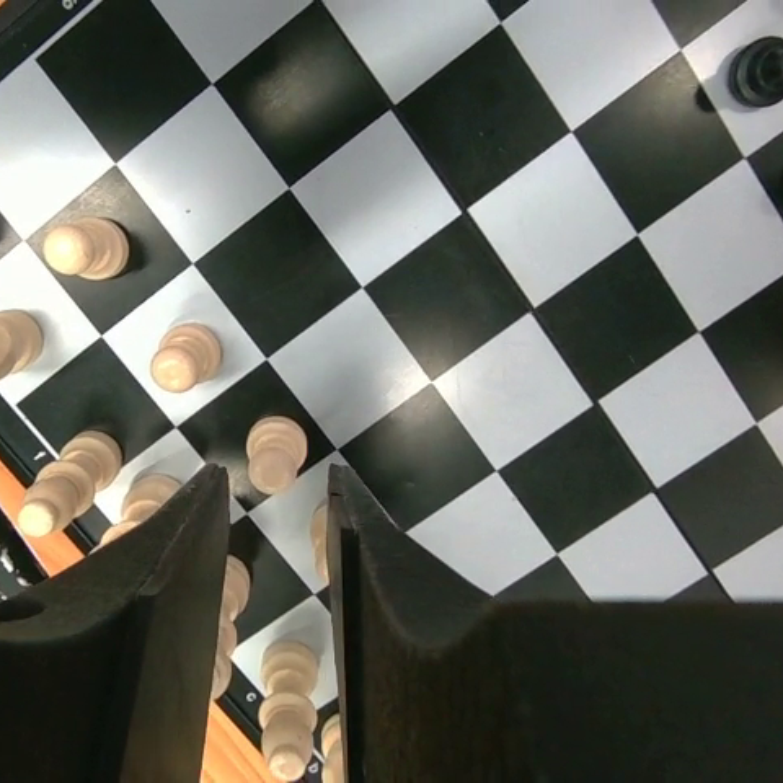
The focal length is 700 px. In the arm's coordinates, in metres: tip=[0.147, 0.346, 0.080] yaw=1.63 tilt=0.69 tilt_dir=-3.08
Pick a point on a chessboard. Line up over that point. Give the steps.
Chessboard: pixel (457, 196)
Where the gripper would land: (282, 443)
Gap right in the image ≈ 0.044 m
Gap up in the image ≈ 0.063 m
Image right, in the arm's axes = (cos(yaw), sin(yaw)) = (cos(1.63), sin(1.63)) = (-0.059, 0.998)
Image up, in the arm's axes = (-sin(yaw), cos(yaw)) = (-0.998, -0.059)
Move = gap right · image right + gap up · image up = 0.044 · (-0.059, 0.998) + 0.063 · (-0.998, -0.059) = (-0.065, 0.040) m
New position = tip + move = (0.147, 0.346) + (-0.065, 0.040) = (0.082, 0.386) m
Distance to move = √((-0.065)² + 0.040²) = 0.076 m
Lined up before the move (within 0.02 m)? 0.076 ≥ 0.02, so no
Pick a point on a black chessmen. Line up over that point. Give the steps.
Black chessmen: pixel (775, 64)
Where the gripper would land: (282, 443)
Gap right in the image ≈ 0.115 m
Gap up in the image ≈ 0.091 m
Image right, in the arm's axes = (cos(yaw), sin(yaw)) = (cos(1.63), sin(1.63)) = (-0.059, 0.998)
Image up, in the arm's axes = (-sin(yaw), cos(yaw)) = (-0.998, -0.059)
Move = gap right · image right + gap up · image up = 0.115 · (-0.059, 0.998) + 0.091 · (-0.998, -0.059) = (-0.098, 0.109) m
New position = tip + move = (0.147, 0.346) + (-0.098, 0.109) = (0.049, 0.455) m
Distance to move = √((-0.098)² + 0.109²) = 0.147 m
Lined up before the move (within 0.02 m)? 0.147 ≥ 0.02, so no
